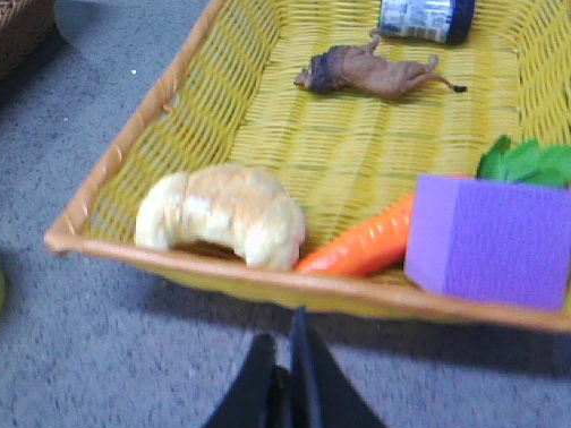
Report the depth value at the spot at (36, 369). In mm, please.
316 mm
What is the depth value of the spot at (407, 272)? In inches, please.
12.2 in
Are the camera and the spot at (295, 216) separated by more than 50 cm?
no
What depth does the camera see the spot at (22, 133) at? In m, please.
0.467 m
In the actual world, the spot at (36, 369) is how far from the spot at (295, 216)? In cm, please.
17.0 cm
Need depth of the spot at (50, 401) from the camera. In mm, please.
301 mm
